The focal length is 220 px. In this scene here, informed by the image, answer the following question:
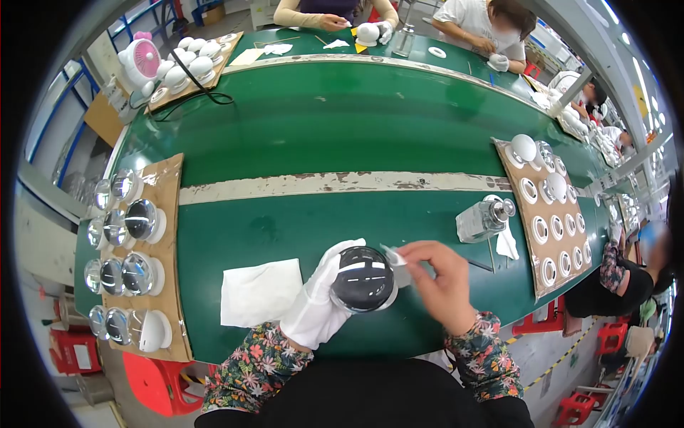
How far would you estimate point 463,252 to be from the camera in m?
0.392

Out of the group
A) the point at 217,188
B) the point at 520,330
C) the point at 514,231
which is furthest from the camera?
the point at 520,330

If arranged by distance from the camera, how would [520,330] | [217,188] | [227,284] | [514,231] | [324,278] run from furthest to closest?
[520,330], [514,231], [217,188], [227,284], [324,278]

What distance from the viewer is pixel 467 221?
0.356 m

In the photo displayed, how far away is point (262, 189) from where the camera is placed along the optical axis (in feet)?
1.220

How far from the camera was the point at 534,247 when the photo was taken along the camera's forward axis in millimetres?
400

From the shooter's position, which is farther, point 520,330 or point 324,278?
point 520,330

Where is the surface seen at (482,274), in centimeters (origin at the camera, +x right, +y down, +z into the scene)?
(25.7, 10.5, 38.0)

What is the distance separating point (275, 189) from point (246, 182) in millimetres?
61

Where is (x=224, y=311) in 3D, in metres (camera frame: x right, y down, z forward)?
(-0.217, 0.147, 0.295)

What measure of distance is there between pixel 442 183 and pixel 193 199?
509 millimetres

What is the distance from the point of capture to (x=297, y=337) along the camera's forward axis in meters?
0.223

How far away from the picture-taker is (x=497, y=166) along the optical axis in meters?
0.514

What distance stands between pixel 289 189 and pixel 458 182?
1.138 ft

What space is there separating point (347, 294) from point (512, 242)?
1.332 ft

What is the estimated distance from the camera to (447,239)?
15.49 inches

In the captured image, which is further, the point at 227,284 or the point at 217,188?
the point at 217,188

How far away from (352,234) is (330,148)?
3.146ft

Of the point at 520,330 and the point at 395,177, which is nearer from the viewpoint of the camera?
the point at 395,177

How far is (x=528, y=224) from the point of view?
41.6 cm

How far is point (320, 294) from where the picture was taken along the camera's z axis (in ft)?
0.713

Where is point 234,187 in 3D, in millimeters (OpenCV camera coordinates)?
(-225, -65, 363)

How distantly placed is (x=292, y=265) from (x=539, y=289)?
553mm
